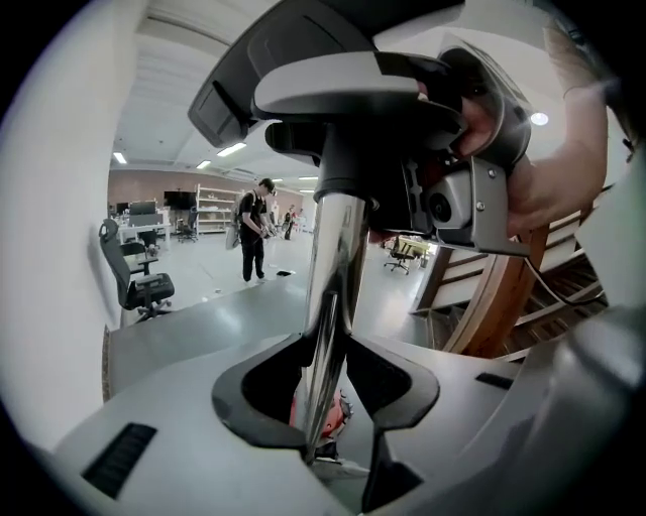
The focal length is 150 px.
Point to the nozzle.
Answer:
(342,92)

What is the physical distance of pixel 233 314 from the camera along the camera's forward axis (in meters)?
1.319

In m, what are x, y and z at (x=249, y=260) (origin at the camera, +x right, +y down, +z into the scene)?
(-1.148, 0.012, 2.288)

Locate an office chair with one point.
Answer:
[141, 286]

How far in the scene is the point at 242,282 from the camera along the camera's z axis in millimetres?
2408

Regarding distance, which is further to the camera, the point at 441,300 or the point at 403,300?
the point at 403,300

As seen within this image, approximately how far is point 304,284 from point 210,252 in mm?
3113

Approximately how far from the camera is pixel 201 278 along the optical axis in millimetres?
2260

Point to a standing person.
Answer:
(252,242)

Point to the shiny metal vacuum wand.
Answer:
(332,278)

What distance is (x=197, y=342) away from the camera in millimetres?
903

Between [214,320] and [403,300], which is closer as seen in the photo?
[214,320]

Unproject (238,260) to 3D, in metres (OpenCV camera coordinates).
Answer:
(-1.983, 0.018, 3.364)

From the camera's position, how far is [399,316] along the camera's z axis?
179.4cm

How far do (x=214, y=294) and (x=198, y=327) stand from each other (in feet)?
3.290

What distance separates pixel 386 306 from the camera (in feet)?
6.544

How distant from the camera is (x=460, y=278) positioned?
143.6 cm

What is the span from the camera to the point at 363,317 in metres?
1.708

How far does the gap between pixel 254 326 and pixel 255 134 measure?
12.332ft

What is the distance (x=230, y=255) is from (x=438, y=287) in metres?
4.364
